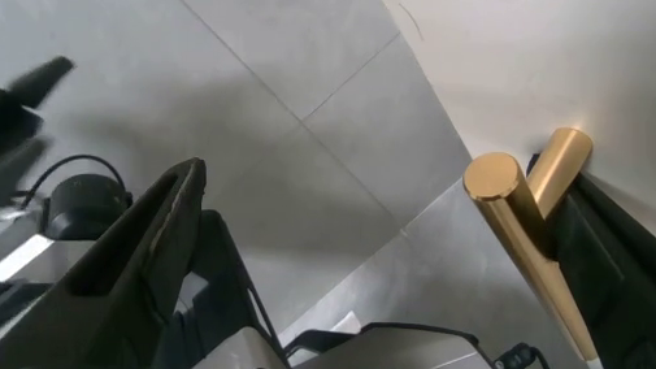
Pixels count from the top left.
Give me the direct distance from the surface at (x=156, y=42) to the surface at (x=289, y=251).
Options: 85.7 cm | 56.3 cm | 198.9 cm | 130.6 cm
56.3 cm
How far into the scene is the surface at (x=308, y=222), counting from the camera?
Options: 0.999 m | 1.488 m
0.999 m
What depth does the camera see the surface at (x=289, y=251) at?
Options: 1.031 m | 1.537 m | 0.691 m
1.031 m
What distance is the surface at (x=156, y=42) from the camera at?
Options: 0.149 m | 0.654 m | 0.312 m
0.654 m
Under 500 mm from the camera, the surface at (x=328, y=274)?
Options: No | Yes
No
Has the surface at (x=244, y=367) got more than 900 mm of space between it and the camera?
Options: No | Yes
No
